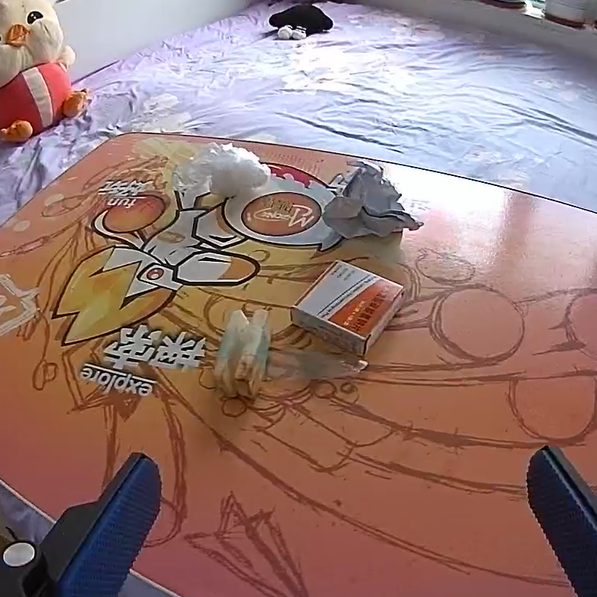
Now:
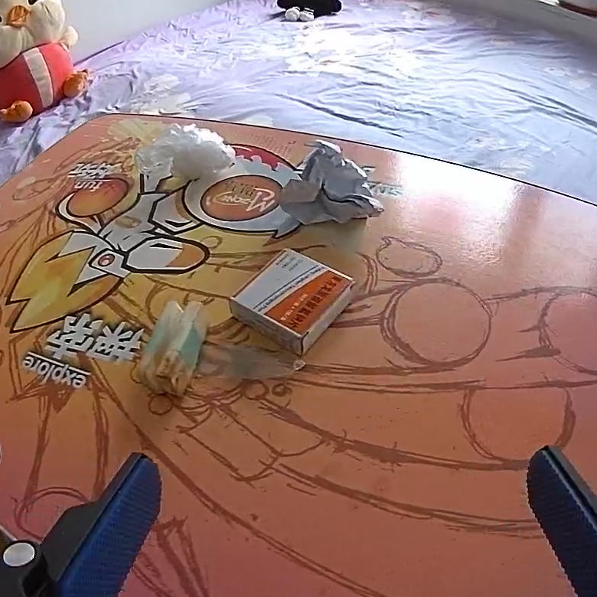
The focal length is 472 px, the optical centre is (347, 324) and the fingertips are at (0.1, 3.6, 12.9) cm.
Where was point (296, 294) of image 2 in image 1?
[355, 301]
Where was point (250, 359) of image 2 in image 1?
[317, 361]
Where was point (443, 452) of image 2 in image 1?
[498, 435]
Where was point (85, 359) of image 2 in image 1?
[148, 368]
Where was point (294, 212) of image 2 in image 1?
[336, 227]
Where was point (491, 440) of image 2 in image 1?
[536, 423]
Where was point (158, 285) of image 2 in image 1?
[213, 296]
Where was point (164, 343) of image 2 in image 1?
[236, 349]
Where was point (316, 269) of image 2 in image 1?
[368, 279]
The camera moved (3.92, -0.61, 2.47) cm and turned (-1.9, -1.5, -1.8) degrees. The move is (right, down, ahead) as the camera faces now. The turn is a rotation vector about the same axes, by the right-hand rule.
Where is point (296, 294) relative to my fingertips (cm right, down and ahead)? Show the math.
Match in image 1: (355, 301)
Lens distortion: small
Without the rotation = (355, 301) rotated by (1.9, 1.5, 1.8) degrees = (368, 286)
Shift in x = 368 - 296 = 72 px
Pixels from centre = 368 - 347 = 21 px
Depth = (focal length · move right - pixels from centre · move ahead) / shift = (472 · 3.92 - 21 · 2.47) / 72 = (1850.24 - 51.87) / 72 = 1798.37 / 72 = 25.0 cm
Right of the camera = (x - centre x) · depth / focal length = (296 - 347) · 25.0 / 472 = -2.7 cm
Down from the camera = (y - centre y) · depth / focal length = (294 - 324) · 25.0 / 472 = -1.6 cm
Offset = (right, down, depth) - fingertips = (-2.7, -1.6, 25.0) - (0.1, 3.6, 12.9) = (-2.8, -5.2, 12.1) cm
Between the fingers? no
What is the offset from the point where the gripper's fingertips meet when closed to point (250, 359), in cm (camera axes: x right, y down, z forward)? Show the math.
Match in image 1: (317, 361)
Lens distortion: small
Without the rotation = (317, 361) rotated by (1.9, 1.5, 1.8) degrees = (329, 344)
Shift in x = 329 - 250 = 79 px
Pixels from centre = 329 - 347 = -18 px
Depth = (focal length · move right - pixels from centre · move ahead) / shift = (472 · 3.92 - (-18) · 2.47) / 79 = (1850.24 - (-44.46)) / 79 = 1894.7 / 79 = 24.0 cm
Right of the camera = (x - centre x) · depth / focal length = (250 - 347) · 24.0 / 472 = -4.9 cm
Down from the camera = (y - centre y) · depth / focal length = (359 - 324) · 24.0 / 472 = 1.8 cm
Offset = (right, down, depth) - fingertips = (-4.9, 1.8, 24.0) - (0.1, 3.6, 12.9) = (-5.0, -1.8, 11.1) cm
Between the fingers? no
